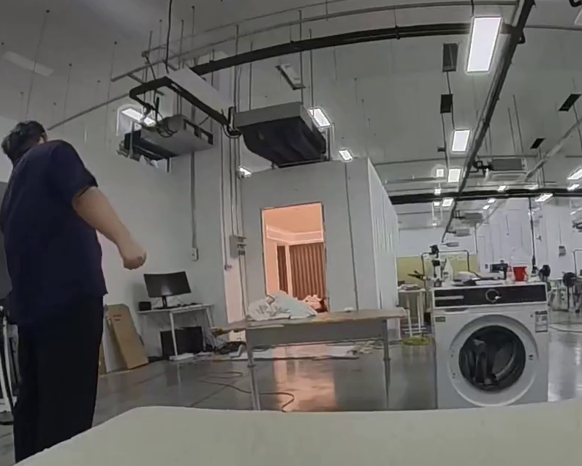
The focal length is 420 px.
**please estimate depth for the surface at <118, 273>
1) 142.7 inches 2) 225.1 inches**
2

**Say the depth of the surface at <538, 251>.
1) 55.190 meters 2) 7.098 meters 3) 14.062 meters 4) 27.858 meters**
2

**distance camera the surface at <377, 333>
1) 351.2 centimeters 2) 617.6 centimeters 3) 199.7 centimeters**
3

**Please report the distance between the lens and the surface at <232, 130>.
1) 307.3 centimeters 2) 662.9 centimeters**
2

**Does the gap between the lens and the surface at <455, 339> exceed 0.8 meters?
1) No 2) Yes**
2

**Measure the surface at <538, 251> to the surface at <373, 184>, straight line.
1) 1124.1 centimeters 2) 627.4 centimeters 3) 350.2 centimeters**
3

